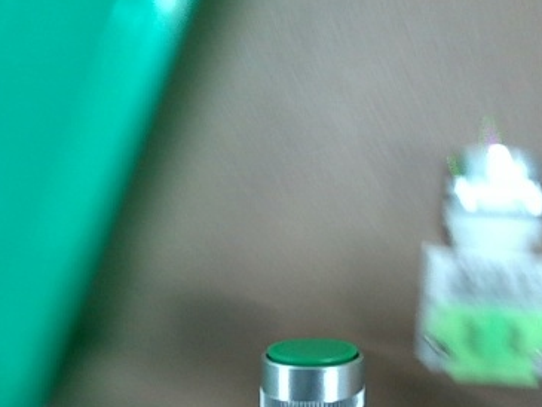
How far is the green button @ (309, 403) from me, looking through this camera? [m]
0.137 m
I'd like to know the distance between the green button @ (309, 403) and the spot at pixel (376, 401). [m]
0.053 m
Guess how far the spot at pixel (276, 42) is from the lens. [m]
0.184 m
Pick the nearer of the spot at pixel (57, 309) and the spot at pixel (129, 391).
the spot at pixel (57, 309)
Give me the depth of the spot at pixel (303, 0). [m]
0.183 m
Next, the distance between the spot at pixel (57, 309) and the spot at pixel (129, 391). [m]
0.043 m
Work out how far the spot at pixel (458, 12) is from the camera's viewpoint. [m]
0.176 m
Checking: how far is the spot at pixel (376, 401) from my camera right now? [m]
0.181 m
